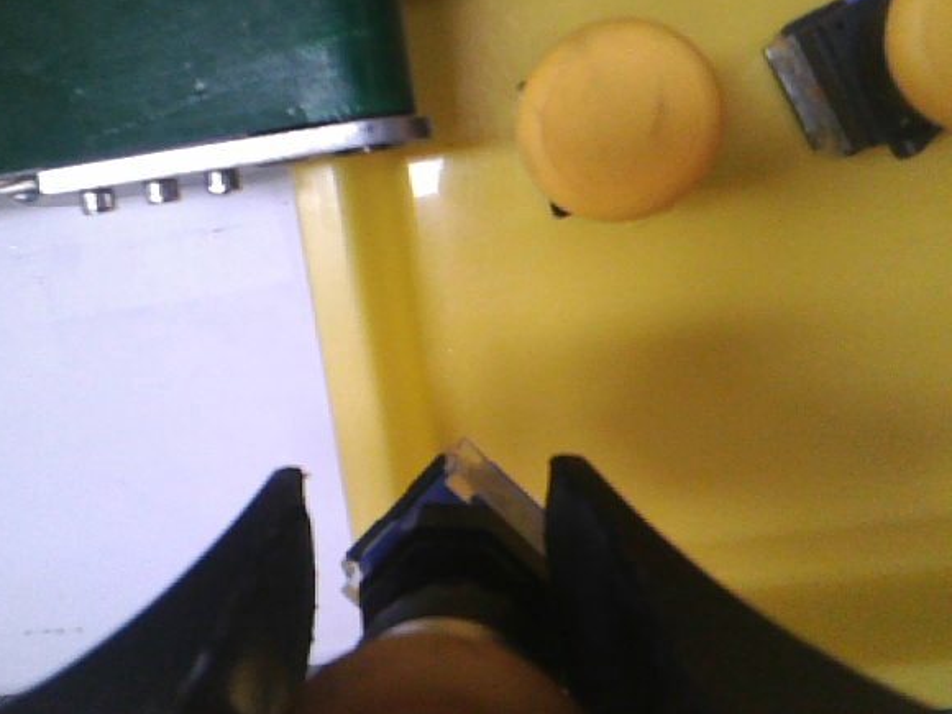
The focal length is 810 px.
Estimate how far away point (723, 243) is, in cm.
22.9
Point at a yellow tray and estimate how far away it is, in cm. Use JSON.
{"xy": [742, 348], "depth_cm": 23.2}
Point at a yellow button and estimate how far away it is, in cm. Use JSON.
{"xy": [621, 102], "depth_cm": 15.3}
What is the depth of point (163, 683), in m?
0.07
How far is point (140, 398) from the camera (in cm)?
25.4
